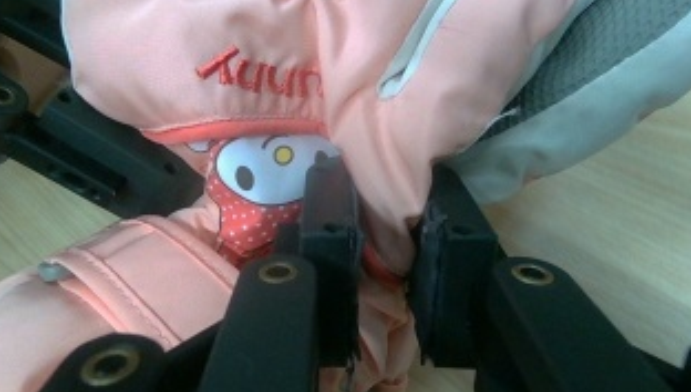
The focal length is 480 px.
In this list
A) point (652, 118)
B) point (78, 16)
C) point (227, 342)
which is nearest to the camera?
point (227, 342)

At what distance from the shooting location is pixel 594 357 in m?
0.055

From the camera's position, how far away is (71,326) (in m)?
0.076

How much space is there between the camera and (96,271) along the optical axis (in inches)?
3.17

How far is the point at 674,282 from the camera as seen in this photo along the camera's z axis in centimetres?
16.0

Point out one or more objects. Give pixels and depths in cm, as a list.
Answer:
- glove [304,12]: 8.3 cm

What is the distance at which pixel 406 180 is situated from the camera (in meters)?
0.089

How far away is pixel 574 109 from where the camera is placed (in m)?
0.086

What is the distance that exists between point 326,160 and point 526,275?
0.044 metres

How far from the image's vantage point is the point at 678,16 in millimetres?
75

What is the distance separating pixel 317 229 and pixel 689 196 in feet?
0.508

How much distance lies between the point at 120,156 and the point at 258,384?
0.080 metres

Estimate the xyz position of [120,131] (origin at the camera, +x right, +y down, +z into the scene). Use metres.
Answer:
(-0.054, -0.015, 0.112)

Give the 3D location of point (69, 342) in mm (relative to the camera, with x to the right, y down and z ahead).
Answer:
(-44, 23, 75)

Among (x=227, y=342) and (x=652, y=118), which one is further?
(x=652, y=118)

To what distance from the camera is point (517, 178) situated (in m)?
0.100

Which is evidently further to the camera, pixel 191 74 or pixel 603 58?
pixel 191 74
